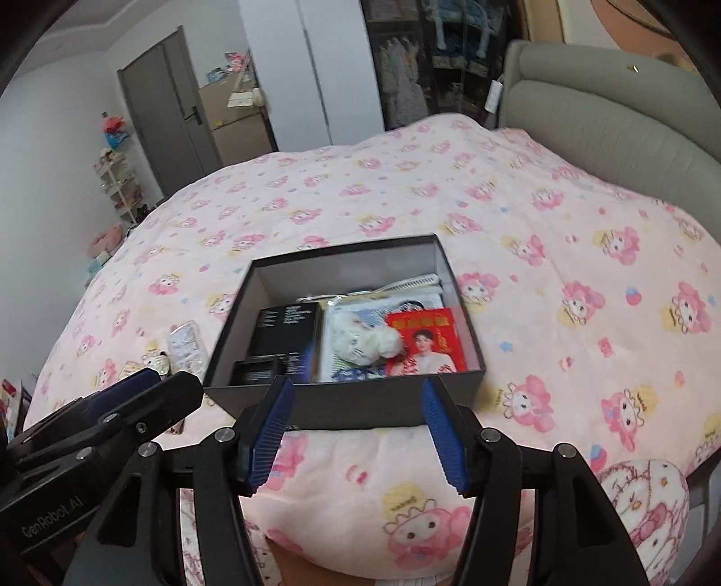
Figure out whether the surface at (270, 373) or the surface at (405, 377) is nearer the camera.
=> the surface at (405, 377)
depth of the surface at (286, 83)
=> around 138.9cm
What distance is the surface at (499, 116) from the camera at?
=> around 102.2cm
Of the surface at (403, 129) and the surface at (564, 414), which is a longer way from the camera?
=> the surface at (403, 129)
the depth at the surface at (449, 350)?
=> around 32.7cm
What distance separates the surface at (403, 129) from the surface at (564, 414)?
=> around 129.2cm
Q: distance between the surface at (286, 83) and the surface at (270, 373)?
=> around 195.9cm
